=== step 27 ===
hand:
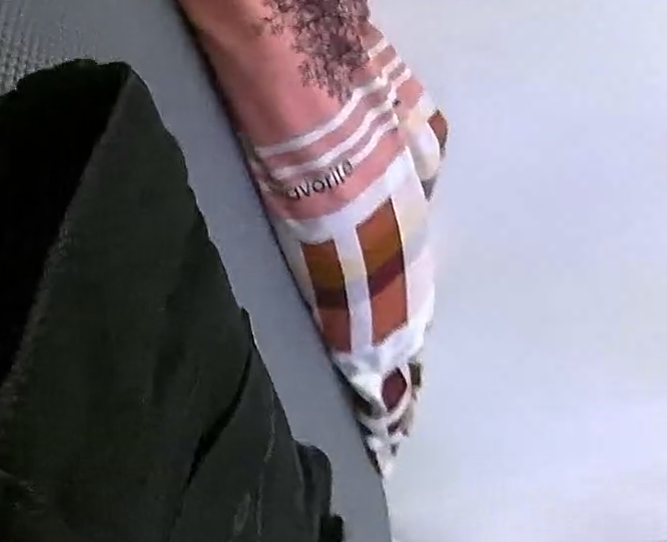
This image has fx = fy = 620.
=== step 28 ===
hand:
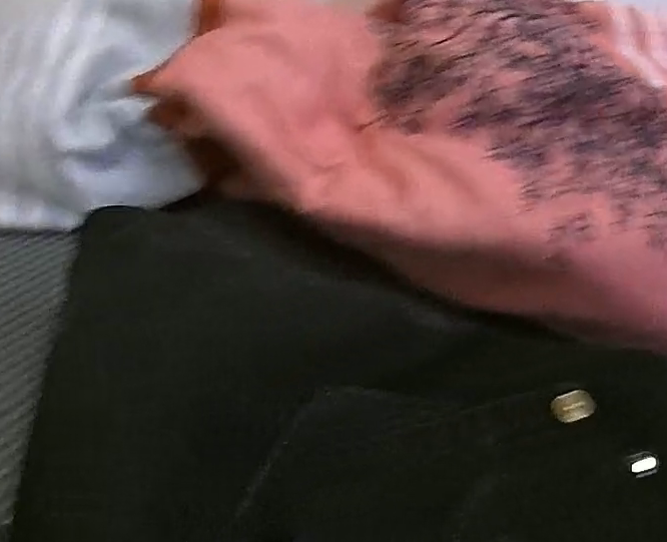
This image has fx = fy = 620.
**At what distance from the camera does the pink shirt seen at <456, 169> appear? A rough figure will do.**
about 257 mm

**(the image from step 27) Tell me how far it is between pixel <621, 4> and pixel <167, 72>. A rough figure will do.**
about 578 mm

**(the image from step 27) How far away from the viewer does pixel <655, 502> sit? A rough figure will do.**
about 1297 mm

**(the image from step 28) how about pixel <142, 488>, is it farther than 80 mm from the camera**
yes

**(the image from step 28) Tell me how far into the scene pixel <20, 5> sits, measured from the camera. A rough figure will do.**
about 334 mm

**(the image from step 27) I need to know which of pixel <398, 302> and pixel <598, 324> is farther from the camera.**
pixel <598, 324>

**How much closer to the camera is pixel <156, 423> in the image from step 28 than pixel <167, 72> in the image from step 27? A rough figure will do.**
263 mm

